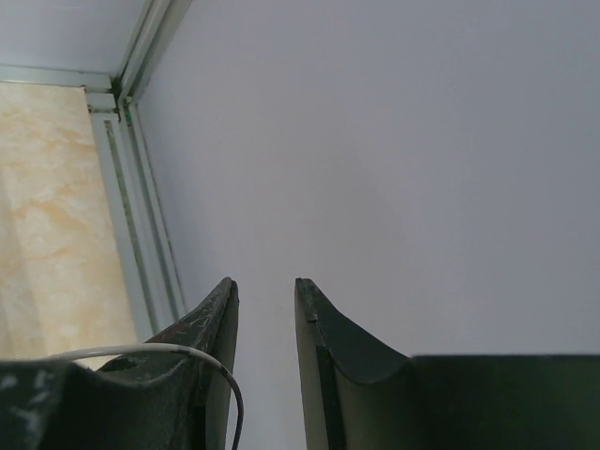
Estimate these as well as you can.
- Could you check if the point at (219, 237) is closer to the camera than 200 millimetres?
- No.
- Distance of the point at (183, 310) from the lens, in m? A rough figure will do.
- 0.52 metres.
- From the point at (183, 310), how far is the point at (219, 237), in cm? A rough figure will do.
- 15 centimetres.
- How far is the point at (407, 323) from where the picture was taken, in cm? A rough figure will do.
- 27 centimetres.
